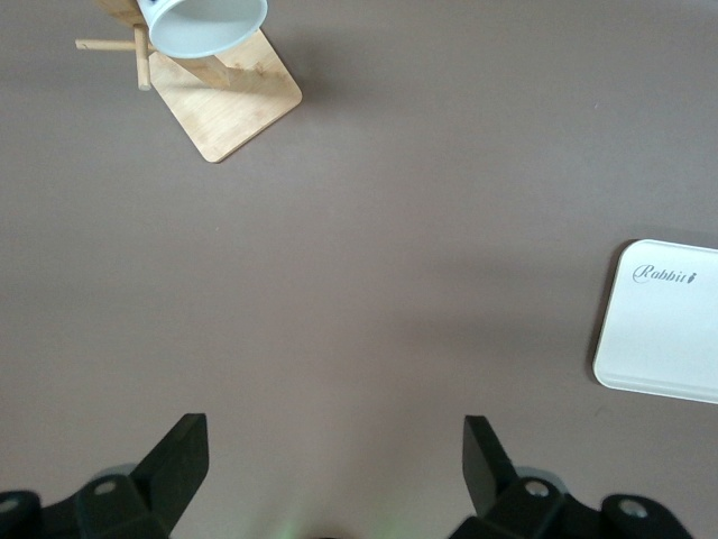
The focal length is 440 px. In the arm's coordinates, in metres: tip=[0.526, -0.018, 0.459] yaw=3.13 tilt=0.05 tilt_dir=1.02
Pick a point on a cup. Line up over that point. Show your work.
Cup: pixel (187, 28)
Where the gripper would land: (364, 273)
Offset right in the picture ~ -0.118 m
Offset up in the picture ~ 0.221 m
Picture right, in the arm's axes = (cos(yaw), sin(yaw)) = (cos(3.13), sin(3.13)) = (-1.000, 0.012)
Picture up, in the arm's axes = (-sin(yaw), cos(yaw)) = (-0.012, -1.000)
Move = offset right * picture right + offset up * picture up = -0.118 * (-1.000, 0.012) + 0.221 * (-0.012, -1.000) = (0.115, -0.222) m
Target = tip + move = (0.526, -0.018) + (0.115, -0.222) = (0.641, -0.240) m
Distance to move = sqrt(0.115**2 + (-0.222)**2) = 0.250 m
Lined up to begin with (within 0.02 m)? 0.250 >= 0.02, so no
